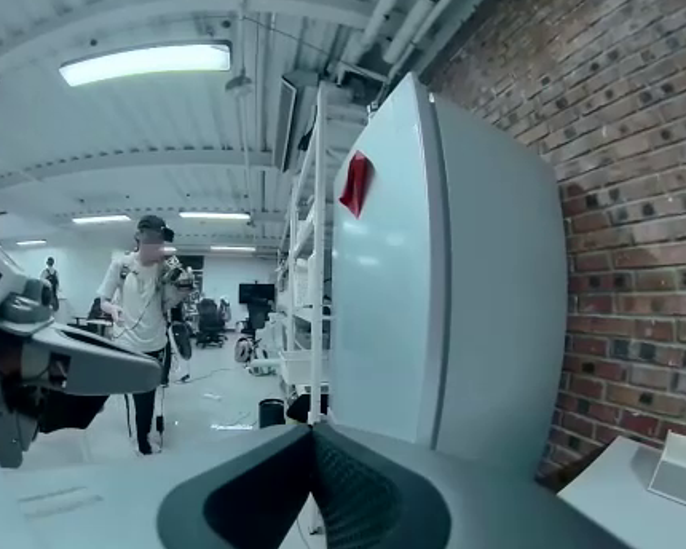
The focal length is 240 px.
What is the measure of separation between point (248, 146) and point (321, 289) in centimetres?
261.1

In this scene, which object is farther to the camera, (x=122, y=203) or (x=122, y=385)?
(x=122, y=203)

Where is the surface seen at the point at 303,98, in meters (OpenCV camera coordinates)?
(-0.266, -1.365, 1.664)

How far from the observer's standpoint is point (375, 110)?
749 millimetres

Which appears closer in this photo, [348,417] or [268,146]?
[348,417]

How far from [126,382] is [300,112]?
222.3cm

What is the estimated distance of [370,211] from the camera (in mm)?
565

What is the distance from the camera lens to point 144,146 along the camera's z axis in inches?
88.00

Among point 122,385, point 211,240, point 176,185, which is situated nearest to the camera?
point 122,385

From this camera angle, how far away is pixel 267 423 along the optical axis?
153.3cm

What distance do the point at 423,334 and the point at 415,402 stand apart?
11.5 cm

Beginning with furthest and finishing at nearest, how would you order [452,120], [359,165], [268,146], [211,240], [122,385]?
[211,240]
[268,146]
[359,165]
[452,120]
[122,385]

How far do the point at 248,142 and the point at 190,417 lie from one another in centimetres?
296.3

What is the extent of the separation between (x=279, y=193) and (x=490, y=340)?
3.992 m

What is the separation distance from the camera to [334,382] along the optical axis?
74.8 cm

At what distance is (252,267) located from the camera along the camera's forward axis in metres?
4.218

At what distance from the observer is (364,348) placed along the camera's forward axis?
55.7 centimetres

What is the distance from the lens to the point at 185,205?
3.818 metres

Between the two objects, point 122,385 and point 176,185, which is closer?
point 122,385

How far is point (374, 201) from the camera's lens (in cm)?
55.5

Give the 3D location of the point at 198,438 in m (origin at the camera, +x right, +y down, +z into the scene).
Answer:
(-1.043, 1.181, 1.320)

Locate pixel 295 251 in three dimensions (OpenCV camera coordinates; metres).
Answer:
(-0.302, -0.154, 1.547)

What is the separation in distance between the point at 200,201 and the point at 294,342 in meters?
3.543
